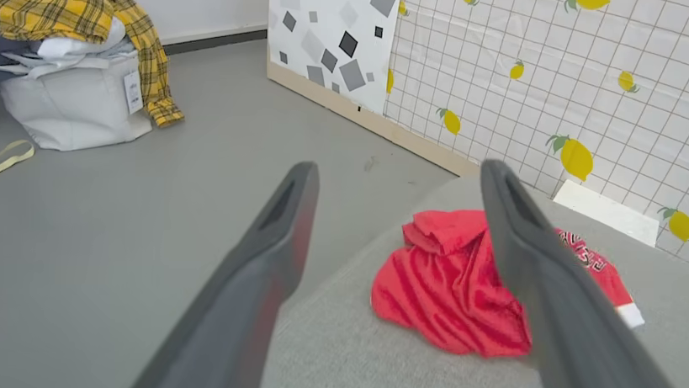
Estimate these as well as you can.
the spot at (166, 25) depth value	1.60 m.
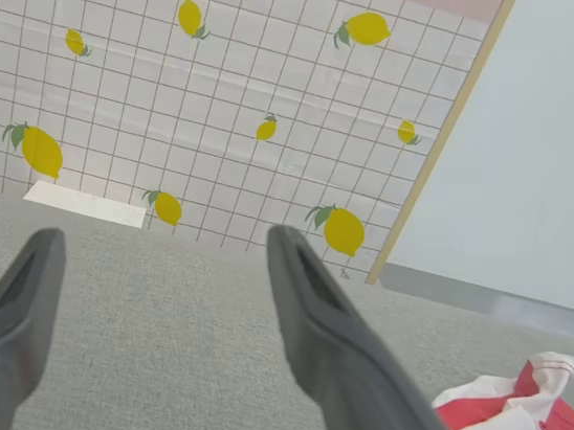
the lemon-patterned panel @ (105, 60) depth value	0.82 m.
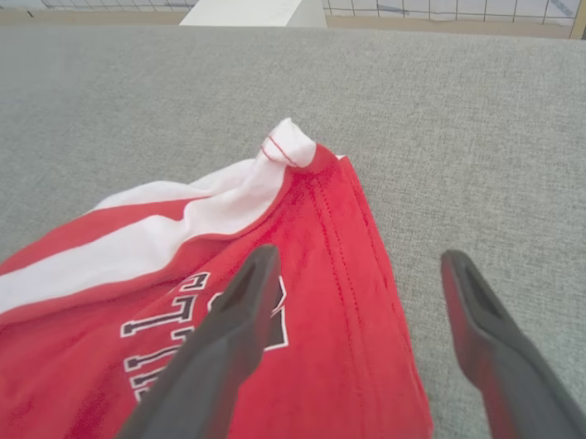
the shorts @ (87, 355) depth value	0.15 m.
